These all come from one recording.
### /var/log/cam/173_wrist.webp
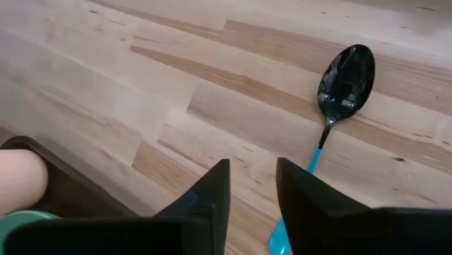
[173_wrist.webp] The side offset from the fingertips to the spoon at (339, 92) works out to 3.3 in to the right.
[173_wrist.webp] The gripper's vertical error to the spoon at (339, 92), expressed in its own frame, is 0.6 in up.
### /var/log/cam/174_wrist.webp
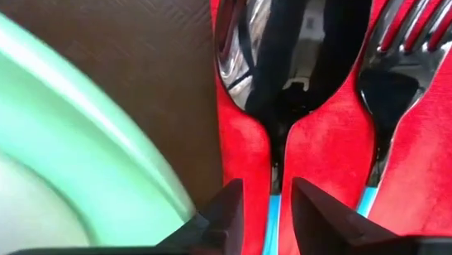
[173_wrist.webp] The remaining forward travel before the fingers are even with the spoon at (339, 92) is 4.0 in.
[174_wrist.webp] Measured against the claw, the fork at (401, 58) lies right.
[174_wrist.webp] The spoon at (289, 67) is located 1.9 in from the end effector's fingertips.
